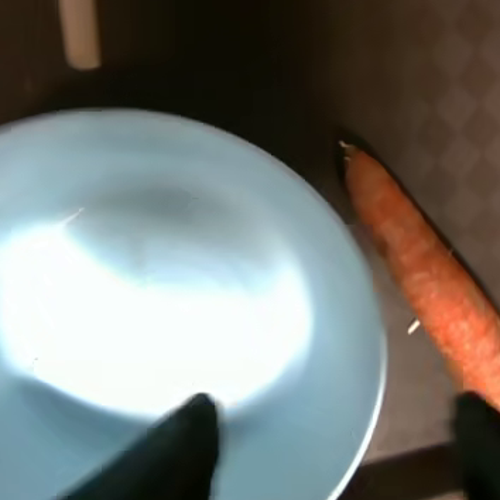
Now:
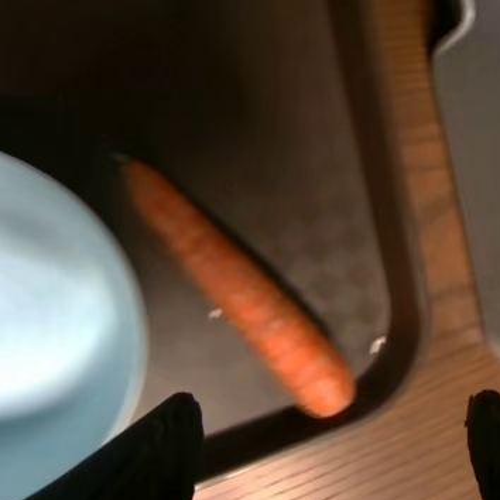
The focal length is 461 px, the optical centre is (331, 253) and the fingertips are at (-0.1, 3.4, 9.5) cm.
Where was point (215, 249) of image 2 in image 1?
[441, 267]
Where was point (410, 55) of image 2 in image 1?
out of view
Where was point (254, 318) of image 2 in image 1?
[475, 350]
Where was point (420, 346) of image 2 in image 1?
out of view
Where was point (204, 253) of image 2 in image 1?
[429, 271]
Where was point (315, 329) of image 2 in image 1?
out of view
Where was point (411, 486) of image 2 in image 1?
out of view
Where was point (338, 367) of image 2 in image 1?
out of view
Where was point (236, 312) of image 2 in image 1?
[453, 340]
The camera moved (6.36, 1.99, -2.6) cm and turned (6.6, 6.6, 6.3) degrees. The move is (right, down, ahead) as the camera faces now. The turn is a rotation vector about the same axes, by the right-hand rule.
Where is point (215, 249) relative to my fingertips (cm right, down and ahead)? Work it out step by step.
In image 1: (441, 267)
Lens distortion: small
Without the rotation = (441, 267) rotated by (-6.6, -6.6, -6.3) degrees = (391, 310)
Disparity in x = 391 - 215 = 176 px
Pixels from centre = 391 - 331 = 60 px
Depth = (focal length * move right - pixels from centre * move ahead) / disparity = (461 * 6.36 - 60 * (-2.6)) / 176 = (2931.96 - (-156)) / 176 = 3087.96 / 176 = 17.5 cm
Right of the camera = (x - centre x) * depth / focal length = (215 - 331) * 17.5 / 461 = -4.4 cm
Down from the camera = (y - centre y) * depth / focal length = (249 - 253) * 17.5 / 461 = -0.2 cm
Offset = (right, down, depth) - fingertips = (-4.4, -0.2, 17.5) - (-0.1, 3.4, 9.5) = (-4.3, -3.6, 8.0) cm
Between the fingers? no
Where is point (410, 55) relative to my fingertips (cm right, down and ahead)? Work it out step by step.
In image 1: out of view, so can't triangulate
Depth ≈ 22.0 cm
Right of the camera = (x - centre x) * depth / focal length = (410 - 331) * 22.0 / 461 = 3.8 cm
Down from the camera = (y - centre y) * depth / focal length = (55 - 253) * 22.0 / 461 = -9.4 cm
Offset = (right, down, depth) - fingertips = (3.8, -9.4, 22.0) - (-0.1, 3.4, 9.5) = (3.9, -12.8, 12.5) cm
Between the fingers? no
